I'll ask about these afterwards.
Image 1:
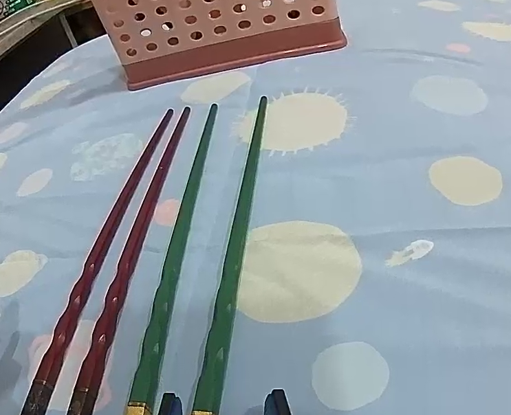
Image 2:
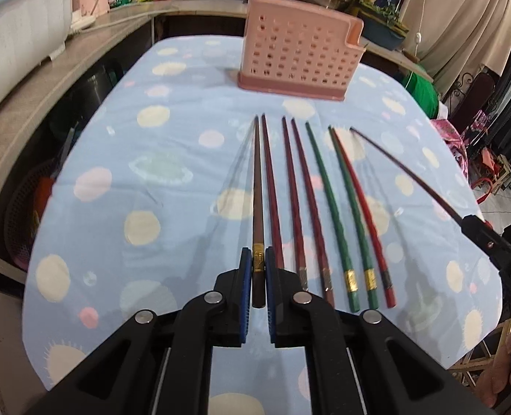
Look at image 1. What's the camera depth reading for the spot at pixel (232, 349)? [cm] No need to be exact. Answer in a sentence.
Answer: The spot at pixel (232, 349) lies at roughly 14 centimeters from the camera.
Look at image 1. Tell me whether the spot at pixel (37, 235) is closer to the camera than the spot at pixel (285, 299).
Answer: No
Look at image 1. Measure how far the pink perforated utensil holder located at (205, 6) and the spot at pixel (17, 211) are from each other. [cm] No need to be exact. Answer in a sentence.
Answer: Measured point to point, the pink perforated utensil holder located at (205, 6) and the spot at pixel (17, 211) are 20 centimeters apart.
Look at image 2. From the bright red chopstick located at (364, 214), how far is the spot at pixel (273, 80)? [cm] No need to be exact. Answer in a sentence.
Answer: The vector from the bright red chopstick located at (364, 214) to the spot at pixel (273, 80) has a length of 23 centimeters.
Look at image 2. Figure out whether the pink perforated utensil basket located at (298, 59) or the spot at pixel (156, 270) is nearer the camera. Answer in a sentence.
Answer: Of the spot at pixel (156, 270) and the pink perforated utensil basket located at (298, 59), nearest the camera position is the spot at pixel (156, 270).
